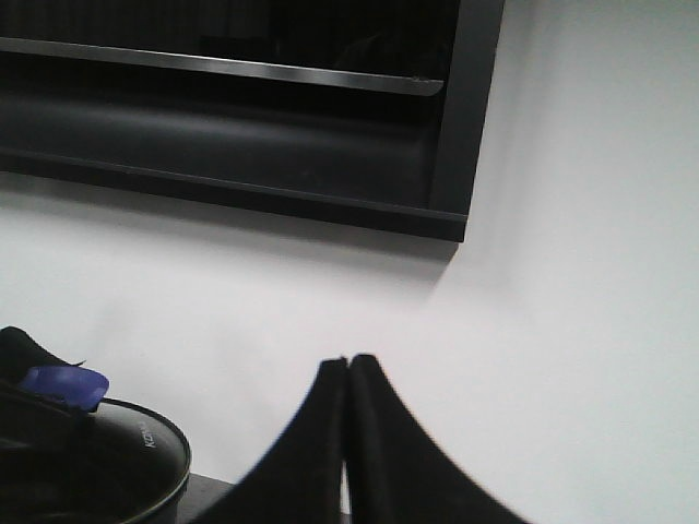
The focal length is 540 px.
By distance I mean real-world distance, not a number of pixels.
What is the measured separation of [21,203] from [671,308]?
2.253 feet

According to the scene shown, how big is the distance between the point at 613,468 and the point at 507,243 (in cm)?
24.2

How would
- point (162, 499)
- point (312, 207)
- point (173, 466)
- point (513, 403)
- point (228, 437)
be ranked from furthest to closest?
point (228, 437) → point (513, 403) → point (312, 207) → point (173, 466) → point (162, 499)

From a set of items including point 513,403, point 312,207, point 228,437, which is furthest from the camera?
point 228,437

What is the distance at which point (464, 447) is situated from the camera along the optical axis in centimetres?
54.4

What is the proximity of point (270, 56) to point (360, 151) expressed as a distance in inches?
4.92

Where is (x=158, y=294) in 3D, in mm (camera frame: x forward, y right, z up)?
(589, -204, -49)

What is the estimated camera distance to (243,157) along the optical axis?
51.1 cm

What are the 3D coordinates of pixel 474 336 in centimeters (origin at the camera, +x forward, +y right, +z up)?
(53.2, 12.7, -8.6)

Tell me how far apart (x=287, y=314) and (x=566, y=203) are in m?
0.294

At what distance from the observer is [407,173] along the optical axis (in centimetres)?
48.6

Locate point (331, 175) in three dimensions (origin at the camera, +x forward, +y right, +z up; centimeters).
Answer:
(49.2, -1.3, 6.8)

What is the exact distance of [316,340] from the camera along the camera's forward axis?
0.560 m

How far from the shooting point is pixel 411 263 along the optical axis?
0.533 m

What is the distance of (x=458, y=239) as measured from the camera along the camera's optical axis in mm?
470

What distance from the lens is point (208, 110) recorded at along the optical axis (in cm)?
52.7

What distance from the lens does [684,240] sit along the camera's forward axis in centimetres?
49.2

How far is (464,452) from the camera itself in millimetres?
544

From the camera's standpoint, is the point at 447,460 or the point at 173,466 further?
the point at 173,466

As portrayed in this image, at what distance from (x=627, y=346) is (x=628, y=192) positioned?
0.474ft

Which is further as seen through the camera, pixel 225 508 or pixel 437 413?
pixel 437 413

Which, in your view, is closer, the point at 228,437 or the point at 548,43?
the point at 548,43

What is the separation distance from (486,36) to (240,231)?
29.9 cm
